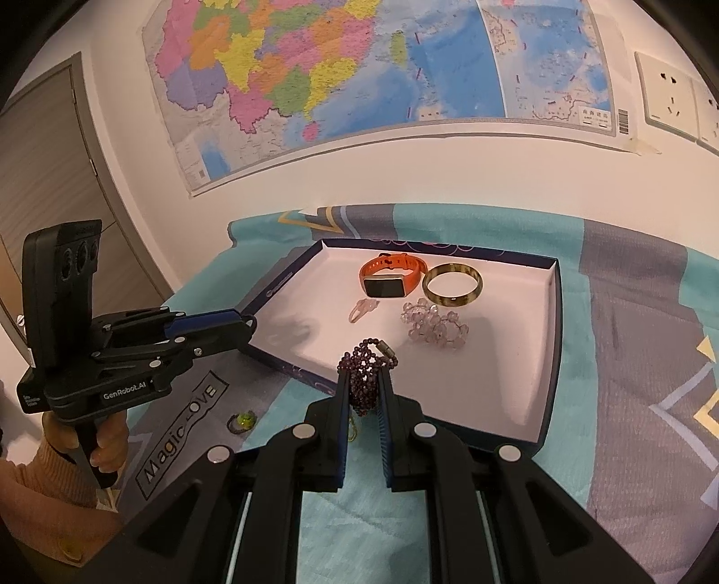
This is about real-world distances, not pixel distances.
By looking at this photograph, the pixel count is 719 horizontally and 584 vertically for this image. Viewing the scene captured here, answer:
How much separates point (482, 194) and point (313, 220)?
0.280 meters

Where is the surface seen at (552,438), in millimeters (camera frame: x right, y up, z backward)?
(127, -85, -136)

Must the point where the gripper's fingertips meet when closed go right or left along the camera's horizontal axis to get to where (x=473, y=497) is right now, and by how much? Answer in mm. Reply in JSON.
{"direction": "right", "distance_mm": 24}

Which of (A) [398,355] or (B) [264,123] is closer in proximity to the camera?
(A) [398,355]

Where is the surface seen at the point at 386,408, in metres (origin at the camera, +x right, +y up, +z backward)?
(0.008, -0.033, -0.088)

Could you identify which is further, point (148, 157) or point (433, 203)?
point (148, 157)

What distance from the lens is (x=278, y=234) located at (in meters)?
0.513

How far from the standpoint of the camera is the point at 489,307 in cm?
23.7

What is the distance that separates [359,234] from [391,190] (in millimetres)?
91

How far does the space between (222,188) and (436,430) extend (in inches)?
26.62

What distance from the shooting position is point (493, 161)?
0.263 meters

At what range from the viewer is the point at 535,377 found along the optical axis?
0.172m

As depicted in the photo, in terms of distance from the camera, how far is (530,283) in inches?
9.52

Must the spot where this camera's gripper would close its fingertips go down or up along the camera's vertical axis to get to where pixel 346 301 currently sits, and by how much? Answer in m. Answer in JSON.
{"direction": "up", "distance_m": 0.046}

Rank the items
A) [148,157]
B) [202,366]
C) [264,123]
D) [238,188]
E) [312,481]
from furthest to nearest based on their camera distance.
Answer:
[148,157], [238,188], [264,123], [202,366], [312,481]

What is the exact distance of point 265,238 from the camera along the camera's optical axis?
1.765ft

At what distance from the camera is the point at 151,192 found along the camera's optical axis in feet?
2.572

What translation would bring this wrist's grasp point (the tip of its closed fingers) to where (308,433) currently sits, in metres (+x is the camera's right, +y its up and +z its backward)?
(-0.016, 0.002, 0.057)

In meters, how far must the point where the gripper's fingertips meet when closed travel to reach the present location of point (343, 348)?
0.122

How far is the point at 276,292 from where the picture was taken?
321 millimetres

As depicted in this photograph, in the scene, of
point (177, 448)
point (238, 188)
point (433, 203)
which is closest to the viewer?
point (177, 448)

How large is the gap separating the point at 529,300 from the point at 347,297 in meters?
0.192

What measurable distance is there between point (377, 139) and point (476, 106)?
0.460 feet

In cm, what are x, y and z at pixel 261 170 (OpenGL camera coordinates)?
(-19.2, 27.0, -45.6)

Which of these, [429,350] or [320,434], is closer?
[320,434]

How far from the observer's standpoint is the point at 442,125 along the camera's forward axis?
0.865 ft

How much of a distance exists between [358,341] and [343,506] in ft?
0.475
